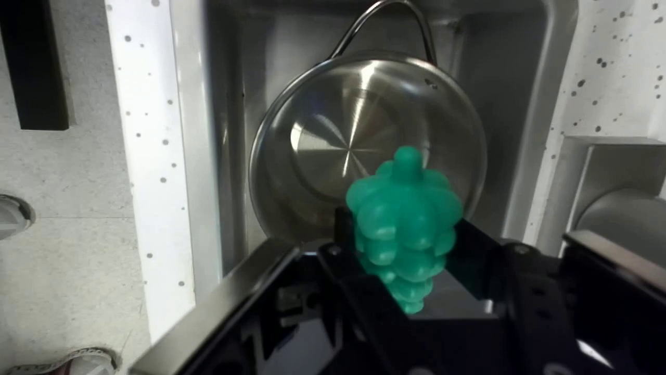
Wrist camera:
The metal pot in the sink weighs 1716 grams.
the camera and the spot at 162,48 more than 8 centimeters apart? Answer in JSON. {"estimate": true}
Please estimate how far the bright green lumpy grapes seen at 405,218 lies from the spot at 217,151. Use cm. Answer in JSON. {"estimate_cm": 10.1}
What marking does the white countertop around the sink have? Scattered grey speckles
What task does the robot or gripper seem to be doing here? Moving toy grapes over a pot
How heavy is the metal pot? The metal pot weighs 1716 grams.
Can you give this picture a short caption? Gripper holding green toy grapes above a sink
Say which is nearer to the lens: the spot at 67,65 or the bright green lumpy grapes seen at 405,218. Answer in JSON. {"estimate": "bright green lumpy grapes seen at 405,218"}
